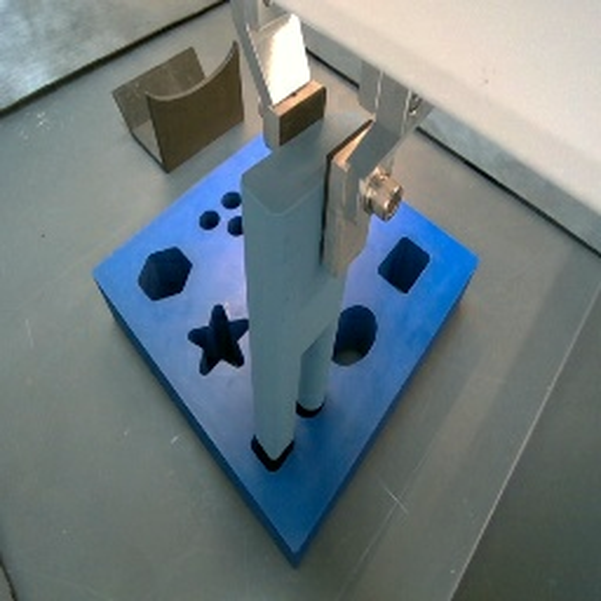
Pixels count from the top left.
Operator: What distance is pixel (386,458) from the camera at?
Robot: Roughly 27.9 cm from the viewpoint.
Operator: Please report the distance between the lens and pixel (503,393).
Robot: About 30.4 cm.
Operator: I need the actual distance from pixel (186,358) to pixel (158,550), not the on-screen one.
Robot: ~10.1 cm
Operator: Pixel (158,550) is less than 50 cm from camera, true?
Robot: Yes.
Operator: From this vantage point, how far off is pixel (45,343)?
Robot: 32.5 cm or so.
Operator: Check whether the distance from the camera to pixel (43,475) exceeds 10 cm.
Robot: Yes.
